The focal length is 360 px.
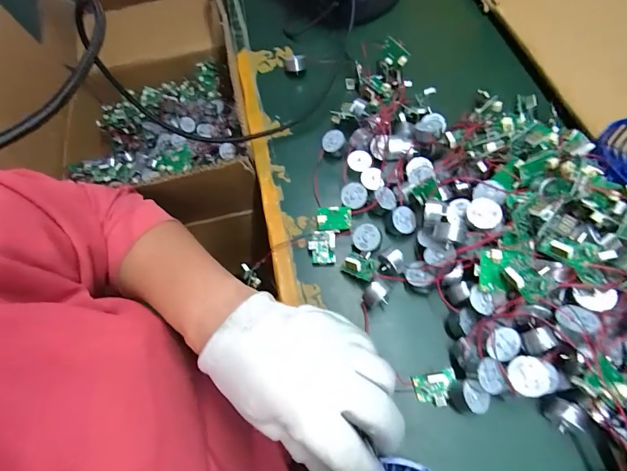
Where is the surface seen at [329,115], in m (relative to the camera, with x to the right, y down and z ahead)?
(0.017, -0.126, 0.380)

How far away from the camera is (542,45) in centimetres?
56.4

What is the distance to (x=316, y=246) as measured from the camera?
316mm

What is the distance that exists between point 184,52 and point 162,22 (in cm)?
7.2

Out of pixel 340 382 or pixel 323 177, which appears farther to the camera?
pixel 323 177

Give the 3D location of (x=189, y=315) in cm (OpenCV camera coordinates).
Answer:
(-7.6, 4.9, 22.2)

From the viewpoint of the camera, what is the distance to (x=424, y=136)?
13.14 inches

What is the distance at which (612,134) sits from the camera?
0.32 metres

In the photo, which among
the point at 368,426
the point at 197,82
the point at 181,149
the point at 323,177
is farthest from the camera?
the point at 197,82

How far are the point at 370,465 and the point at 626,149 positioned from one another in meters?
0.35

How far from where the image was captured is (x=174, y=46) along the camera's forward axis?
645 millimetres

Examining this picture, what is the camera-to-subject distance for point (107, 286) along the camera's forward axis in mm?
259

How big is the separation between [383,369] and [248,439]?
0.15 m

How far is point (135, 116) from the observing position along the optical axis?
644 mm

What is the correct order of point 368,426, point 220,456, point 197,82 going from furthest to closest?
point 197,82 > point 220,456 > point 368,426

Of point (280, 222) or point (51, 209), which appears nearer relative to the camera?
point (51, 209)

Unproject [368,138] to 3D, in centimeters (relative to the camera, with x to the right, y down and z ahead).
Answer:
(5.3, -9.5, 35.4)

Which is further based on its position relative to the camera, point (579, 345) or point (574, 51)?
point (574, 51)

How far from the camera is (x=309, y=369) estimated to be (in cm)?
19.3

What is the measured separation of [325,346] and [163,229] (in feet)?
0.56

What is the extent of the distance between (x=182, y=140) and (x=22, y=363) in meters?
0.43

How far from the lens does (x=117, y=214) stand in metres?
0.29

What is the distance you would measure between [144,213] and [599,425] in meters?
0.36
